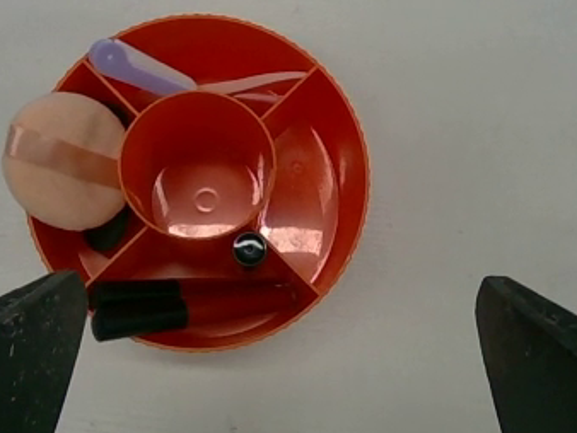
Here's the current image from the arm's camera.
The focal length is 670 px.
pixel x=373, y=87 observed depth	0.398 m
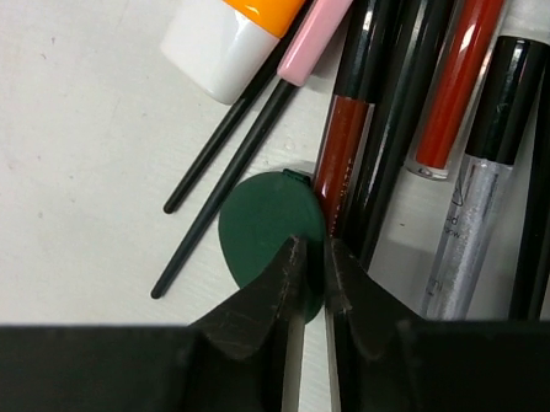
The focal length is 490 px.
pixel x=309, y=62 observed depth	0.141 m
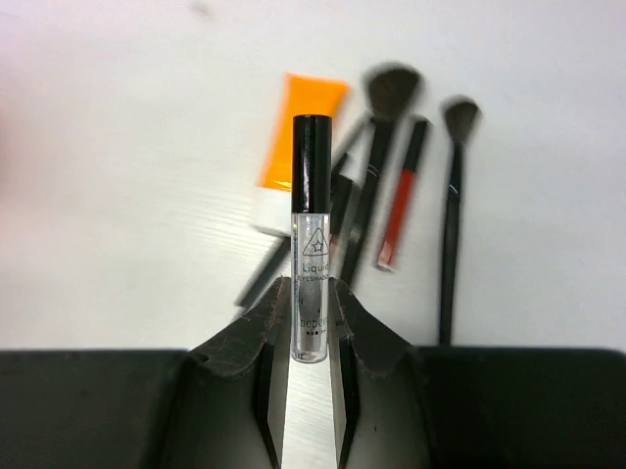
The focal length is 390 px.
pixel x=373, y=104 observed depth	0.267 m
